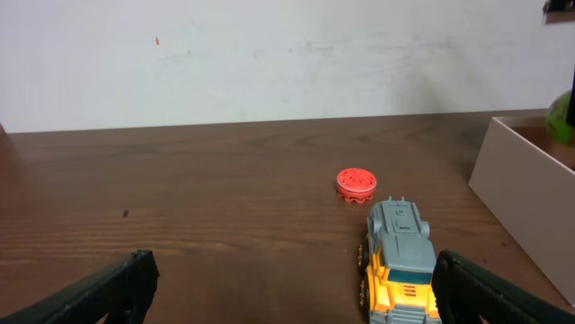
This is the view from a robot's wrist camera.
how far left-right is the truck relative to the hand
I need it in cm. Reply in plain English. Looks like 8 centimeters to the right.
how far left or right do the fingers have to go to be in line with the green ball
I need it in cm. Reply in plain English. 27 centimeters to the right, more or less.
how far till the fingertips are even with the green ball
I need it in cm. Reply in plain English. Roughly 20 centimeters.
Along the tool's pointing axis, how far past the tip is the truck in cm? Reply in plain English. Roughly 10 centimeters ahead of the tips.
